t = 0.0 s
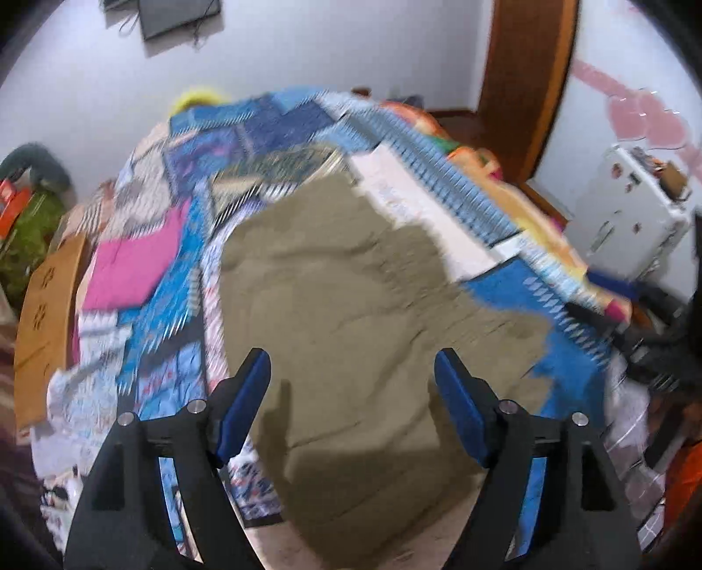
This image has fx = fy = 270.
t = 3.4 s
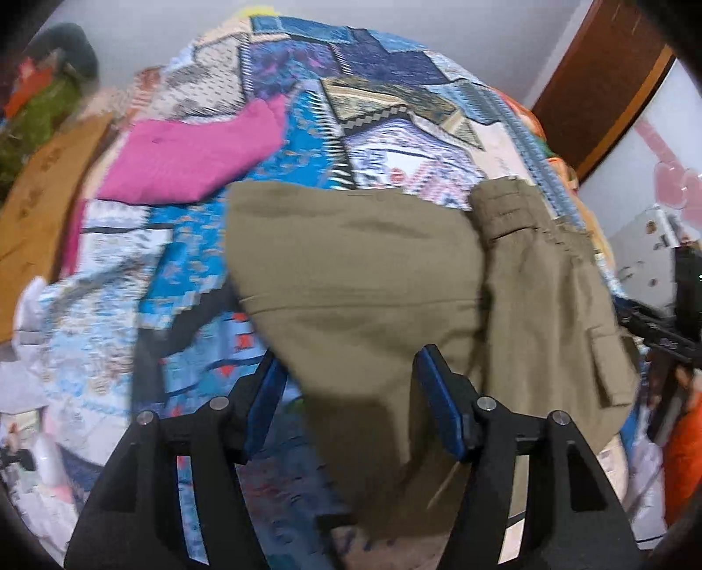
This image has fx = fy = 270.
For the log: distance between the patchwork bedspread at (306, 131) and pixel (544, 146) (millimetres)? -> Approx. 463 millimetres.
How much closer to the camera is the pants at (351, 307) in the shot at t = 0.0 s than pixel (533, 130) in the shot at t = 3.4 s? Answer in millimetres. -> 211 millimetres.
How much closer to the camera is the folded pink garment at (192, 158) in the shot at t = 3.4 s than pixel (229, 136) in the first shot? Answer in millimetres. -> 272 millimetres.
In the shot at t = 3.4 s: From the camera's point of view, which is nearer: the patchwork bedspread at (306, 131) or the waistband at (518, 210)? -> The waistband.
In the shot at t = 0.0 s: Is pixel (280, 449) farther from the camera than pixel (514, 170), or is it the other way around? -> Pixel (514, 170).
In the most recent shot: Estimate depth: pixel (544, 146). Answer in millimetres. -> Approx. 384 millimetres.
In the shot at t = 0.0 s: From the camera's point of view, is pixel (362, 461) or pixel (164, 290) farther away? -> Pixel (164, 290).
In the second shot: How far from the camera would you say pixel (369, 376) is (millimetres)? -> Approx. 106 millimetres.
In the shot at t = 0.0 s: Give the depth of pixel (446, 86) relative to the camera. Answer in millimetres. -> Approx. 1670 millimetres.
